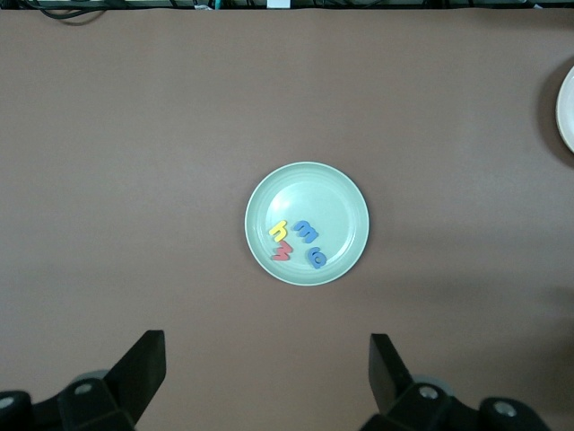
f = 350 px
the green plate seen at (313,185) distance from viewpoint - 0.576 meters
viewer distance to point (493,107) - 0.559 meters
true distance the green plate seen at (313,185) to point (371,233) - 0.125 meters
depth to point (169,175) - 0.598 meters
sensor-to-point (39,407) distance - 0.107 meters
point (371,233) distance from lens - 0.578 meters
